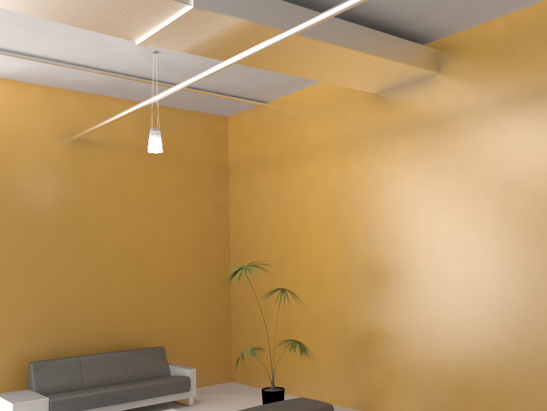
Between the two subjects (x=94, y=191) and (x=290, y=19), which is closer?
(x=290, y=19)

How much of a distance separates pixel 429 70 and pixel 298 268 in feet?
11.3

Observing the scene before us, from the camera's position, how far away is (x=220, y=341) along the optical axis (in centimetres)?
987

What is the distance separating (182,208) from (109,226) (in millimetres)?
1269

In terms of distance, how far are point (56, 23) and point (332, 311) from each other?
494 cm

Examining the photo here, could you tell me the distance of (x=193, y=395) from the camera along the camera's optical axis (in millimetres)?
8291

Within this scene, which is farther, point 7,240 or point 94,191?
point 94,191

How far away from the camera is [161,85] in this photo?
8.37m

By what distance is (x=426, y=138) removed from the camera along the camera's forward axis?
7.06 meters

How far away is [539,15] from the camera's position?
6012 mm

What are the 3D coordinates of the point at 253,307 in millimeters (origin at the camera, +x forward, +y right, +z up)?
(9576, -321, -1632)

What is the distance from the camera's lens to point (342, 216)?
26.5 feet

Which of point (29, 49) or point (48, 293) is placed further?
point (48, 293)

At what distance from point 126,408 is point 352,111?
4.88 meters

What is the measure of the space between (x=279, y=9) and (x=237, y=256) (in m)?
5.28

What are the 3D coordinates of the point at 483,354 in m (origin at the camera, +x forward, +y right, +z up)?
(6.34, 2.26, -1.61)

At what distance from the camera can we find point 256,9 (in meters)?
5.29

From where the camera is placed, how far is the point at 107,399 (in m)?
7.47

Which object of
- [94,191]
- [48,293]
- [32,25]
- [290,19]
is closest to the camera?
[290,19]

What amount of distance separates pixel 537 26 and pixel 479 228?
7.15 feet

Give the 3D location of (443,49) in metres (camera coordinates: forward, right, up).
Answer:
(6.92, 1.99, 1.83)

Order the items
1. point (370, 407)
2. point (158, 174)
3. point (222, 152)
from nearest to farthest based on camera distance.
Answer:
point (370, 407), point (158, 174), point (222, 152)

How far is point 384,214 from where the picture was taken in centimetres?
751
